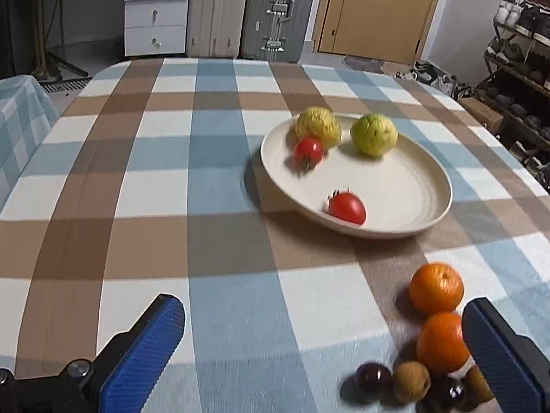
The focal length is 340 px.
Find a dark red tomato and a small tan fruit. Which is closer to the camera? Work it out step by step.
Dark red tomato: pixel (344, 204), depth ≈ 27.7 cm
Small tan fruit: pixel (410, 376), depth ≈ 17.4 cm
Comparison: 17.4 < 27.7
Answer: small tan fruit
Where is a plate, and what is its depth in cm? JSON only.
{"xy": [404, 190], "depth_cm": 35.3}
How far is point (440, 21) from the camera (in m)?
2.341
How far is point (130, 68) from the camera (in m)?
0.485
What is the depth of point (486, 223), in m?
0.345
